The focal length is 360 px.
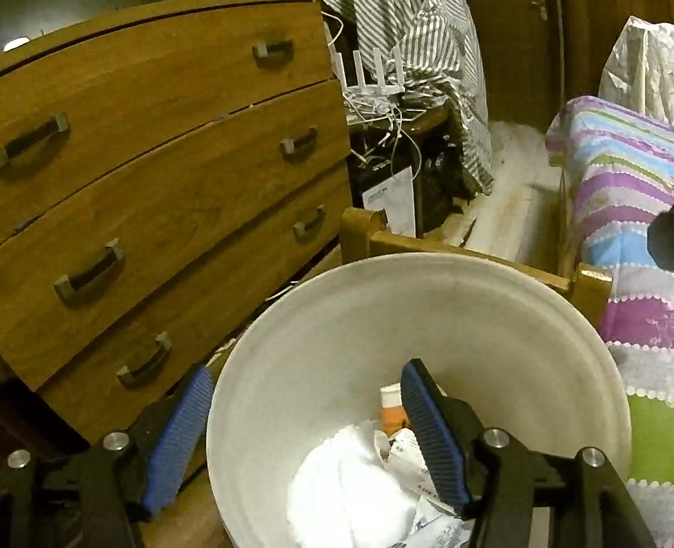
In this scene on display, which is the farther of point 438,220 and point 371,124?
point 438,220

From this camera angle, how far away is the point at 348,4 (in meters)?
1.063

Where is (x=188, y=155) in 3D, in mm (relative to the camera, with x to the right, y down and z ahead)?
(-212, -174, 466)

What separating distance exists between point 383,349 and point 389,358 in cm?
1.4

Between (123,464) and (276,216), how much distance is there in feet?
2.065

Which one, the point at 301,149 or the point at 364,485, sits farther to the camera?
the point at 301,149

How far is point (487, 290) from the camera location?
25.4 centimetres

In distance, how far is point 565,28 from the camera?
1559 millimetres

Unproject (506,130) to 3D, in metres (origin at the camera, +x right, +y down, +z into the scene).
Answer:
(1.190, -0.991, 2.133)

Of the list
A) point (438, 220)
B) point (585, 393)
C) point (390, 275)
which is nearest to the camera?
point (585, 393)

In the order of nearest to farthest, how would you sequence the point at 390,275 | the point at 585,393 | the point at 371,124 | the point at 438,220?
the point at 585,393 → the point at 390,275 → the point at 371,124 → the point at 438,220

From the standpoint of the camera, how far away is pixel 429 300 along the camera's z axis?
0.281 meters

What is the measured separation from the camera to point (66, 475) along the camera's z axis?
0.055 metres

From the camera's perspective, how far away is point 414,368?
0.355 feet

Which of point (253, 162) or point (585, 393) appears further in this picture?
point (253, 162)

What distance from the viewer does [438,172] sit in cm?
112.6

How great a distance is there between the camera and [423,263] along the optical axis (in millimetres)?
270

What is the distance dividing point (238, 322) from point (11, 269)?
0.430 meters

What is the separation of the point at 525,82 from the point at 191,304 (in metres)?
2.575

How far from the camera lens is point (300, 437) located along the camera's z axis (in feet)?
0.949

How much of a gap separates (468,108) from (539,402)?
1225 mm

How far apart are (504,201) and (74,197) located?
1484 millimetres

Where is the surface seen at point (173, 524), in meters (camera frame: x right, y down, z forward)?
(-0.332, 0.526, 0.551)
